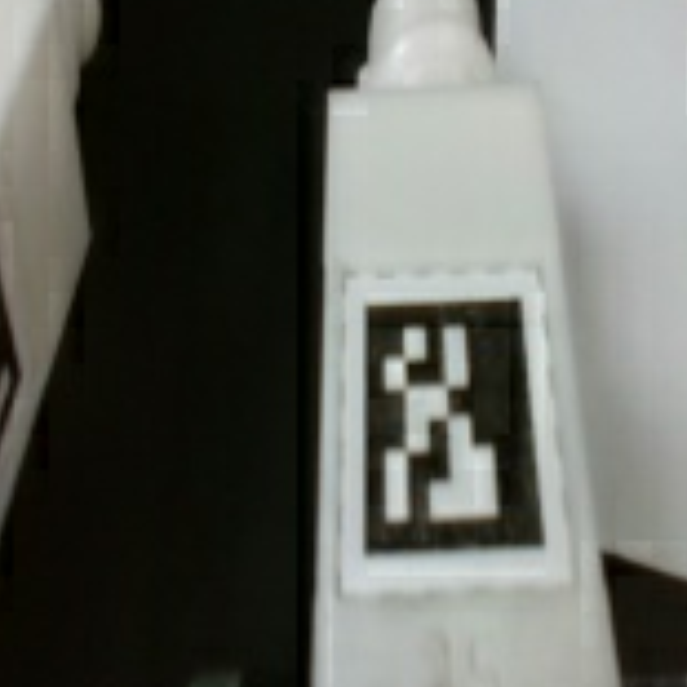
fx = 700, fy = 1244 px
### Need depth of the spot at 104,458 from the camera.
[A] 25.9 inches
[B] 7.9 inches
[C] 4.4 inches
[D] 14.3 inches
[C]

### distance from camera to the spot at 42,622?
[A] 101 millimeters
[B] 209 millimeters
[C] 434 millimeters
[A]

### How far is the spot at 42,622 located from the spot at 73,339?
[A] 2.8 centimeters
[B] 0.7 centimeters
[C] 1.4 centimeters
[A]

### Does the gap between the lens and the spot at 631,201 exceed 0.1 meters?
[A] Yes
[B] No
[A]

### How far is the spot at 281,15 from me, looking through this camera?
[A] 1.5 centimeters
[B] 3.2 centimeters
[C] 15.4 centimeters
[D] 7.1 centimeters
[C]

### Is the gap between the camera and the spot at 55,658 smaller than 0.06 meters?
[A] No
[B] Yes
[A]

